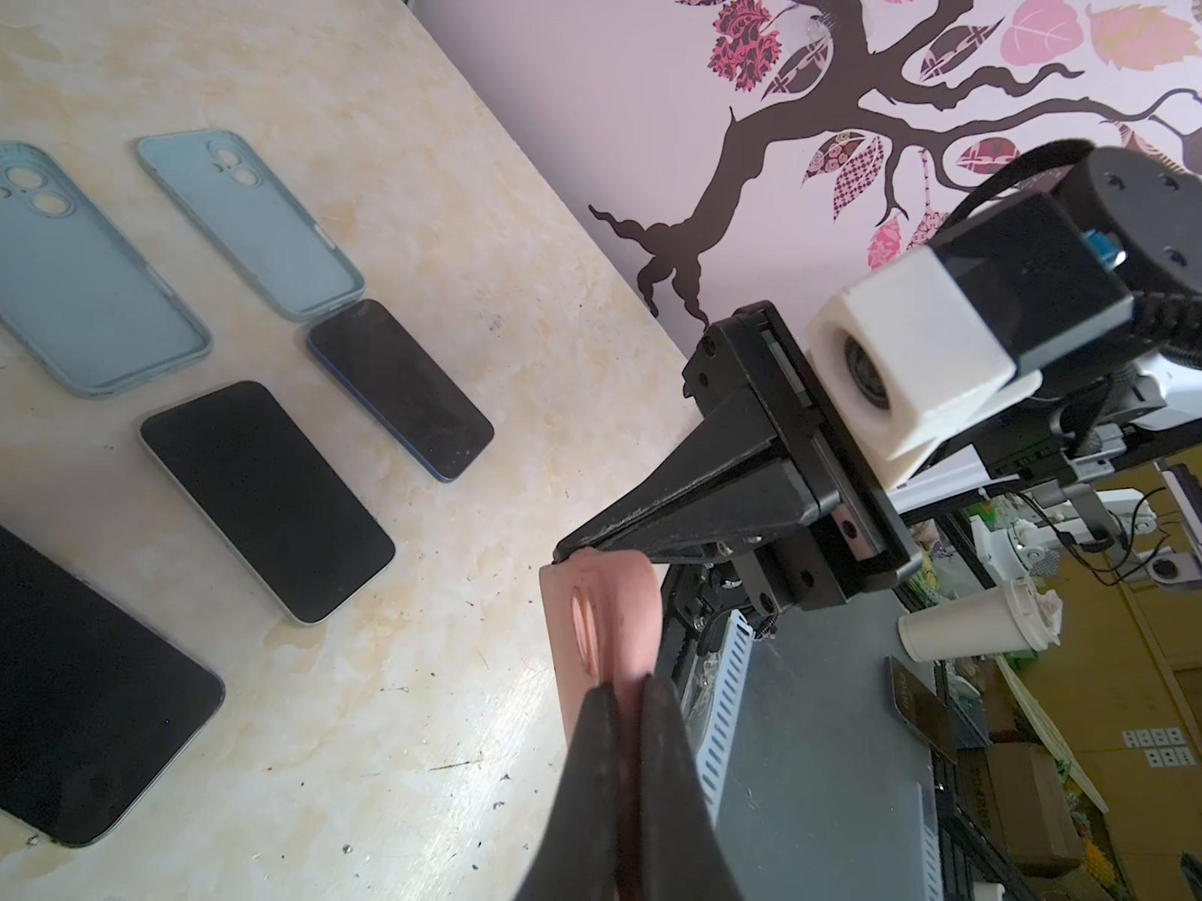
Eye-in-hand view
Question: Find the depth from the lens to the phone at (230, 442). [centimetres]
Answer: Roughly 31 centimetres

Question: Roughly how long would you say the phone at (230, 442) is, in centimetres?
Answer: Roughly 14 centimetres

